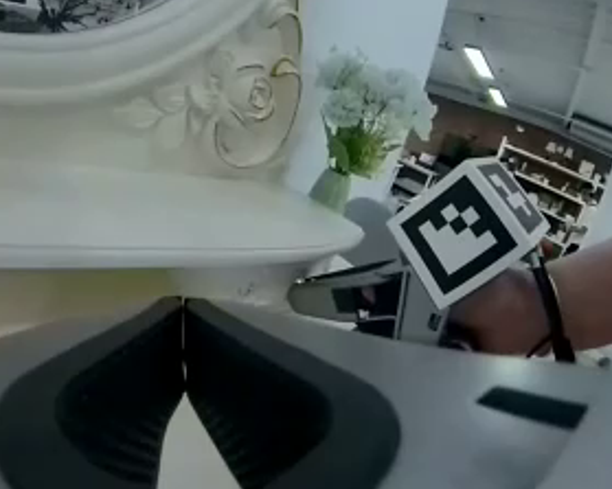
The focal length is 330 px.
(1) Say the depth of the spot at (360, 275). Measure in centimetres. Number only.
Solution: 27.4
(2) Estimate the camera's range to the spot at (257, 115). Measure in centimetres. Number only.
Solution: 31.3
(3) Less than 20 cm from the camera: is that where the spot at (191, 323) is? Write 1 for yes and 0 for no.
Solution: 1
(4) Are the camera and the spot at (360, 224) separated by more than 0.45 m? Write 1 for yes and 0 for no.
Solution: 1
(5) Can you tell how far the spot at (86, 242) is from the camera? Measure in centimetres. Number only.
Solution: 16.0
